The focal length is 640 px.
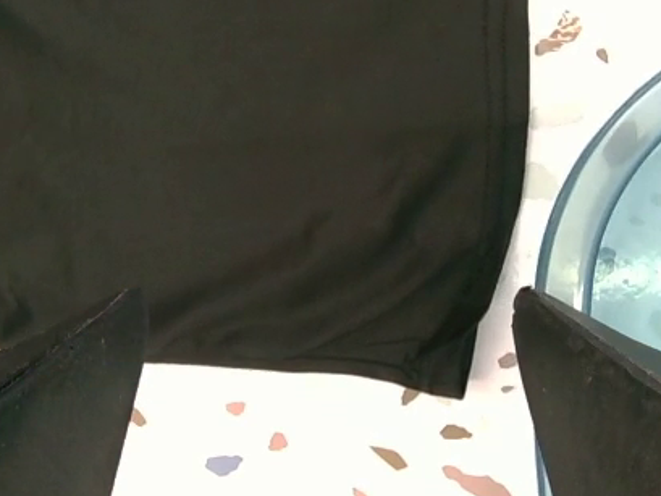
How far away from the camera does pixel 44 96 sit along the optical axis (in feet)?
0.887

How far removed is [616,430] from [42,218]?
0.259 m

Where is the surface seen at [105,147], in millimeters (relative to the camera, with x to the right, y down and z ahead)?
(-96, -43, 271)

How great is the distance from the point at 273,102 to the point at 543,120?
0.104 metres

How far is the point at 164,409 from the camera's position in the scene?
29.6 cm

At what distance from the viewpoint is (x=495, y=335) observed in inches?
10.15

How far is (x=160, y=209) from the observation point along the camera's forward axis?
273 mm

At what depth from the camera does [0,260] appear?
0.294 m

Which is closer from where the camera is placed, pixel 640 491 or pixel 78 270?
pixel 640 491

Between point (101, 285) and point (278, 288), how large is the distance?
83 mm

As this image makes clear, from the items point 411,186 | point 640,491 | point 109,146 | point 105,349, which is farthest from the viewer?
point 109,146

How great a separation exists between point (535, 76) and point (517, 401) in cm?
13.0

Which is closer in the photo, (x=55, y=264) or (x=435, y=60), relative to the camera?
(x=435, y=60)

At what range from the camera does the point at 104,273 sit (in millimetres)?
285

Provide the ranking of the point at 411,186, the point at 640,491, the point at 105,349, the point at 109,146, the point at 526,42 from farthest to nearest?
1. the point at 109,146
2. the point at 411,186
3. the point at 526,42
4. the point at 105,349
5. the point at 640,491

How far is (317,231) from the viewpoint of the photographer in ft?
0.859

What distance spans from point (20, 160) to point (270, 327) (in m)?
0.133

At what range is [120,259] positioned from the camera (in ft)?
0.925

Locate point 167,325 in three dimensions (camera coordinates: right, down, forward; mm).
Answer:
(-73, 34, 285)

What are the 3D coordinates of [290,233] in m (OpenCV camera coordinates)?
(-0.017, -0.006, 0.264)

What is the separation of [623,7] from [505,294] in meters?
0.114

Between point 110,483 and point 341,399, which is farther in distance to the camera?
point 341,399

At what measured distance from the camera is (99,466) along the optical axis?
121 millimetres
